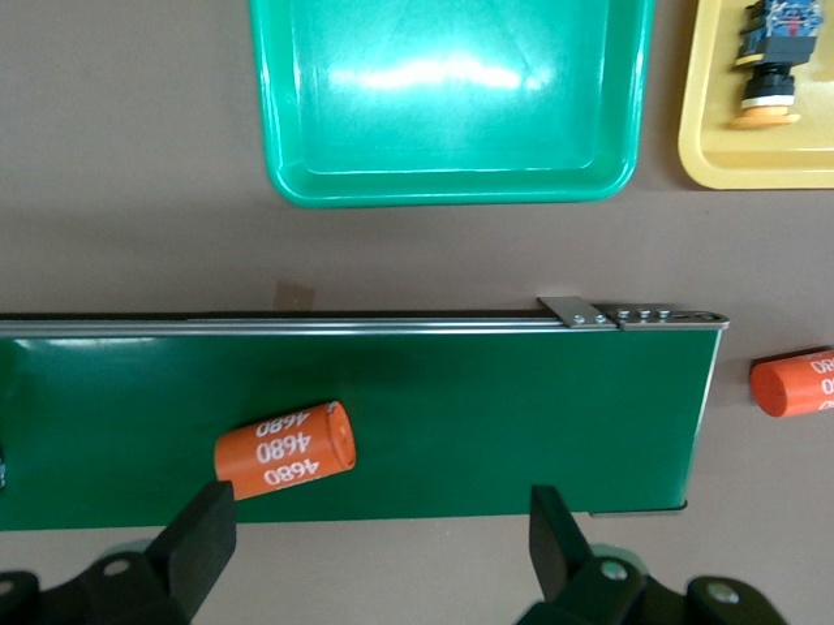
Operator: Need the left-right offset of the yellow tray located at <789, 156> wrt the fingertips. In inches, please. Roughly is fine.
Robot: 11 in right to line up with the yellow tray located at <789, 156>.
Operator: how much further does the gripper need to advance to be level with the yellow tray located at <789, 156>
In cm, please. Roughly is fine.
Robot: About 22 cm.
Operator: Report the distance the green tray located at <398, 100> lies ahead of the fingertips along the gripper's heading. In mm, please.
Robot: 207 mm in the pointing direction.
